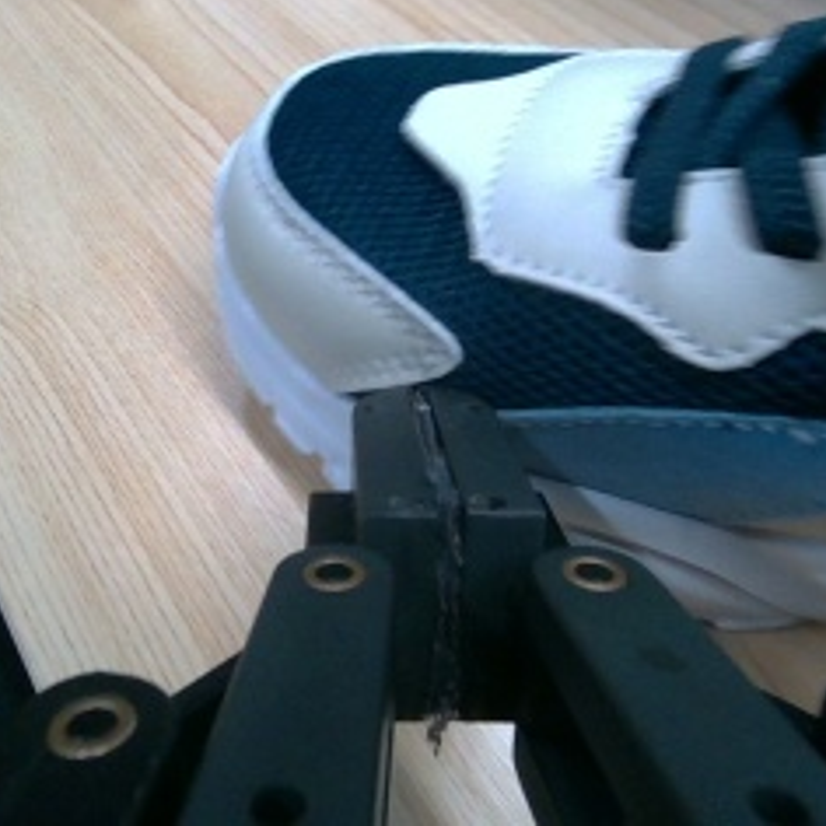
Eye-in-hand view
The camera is 12.4 centimetres above the table.
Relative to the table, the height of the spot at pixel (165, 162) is 0.0 centimetres.
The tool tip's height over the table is 2.5 centimetres.
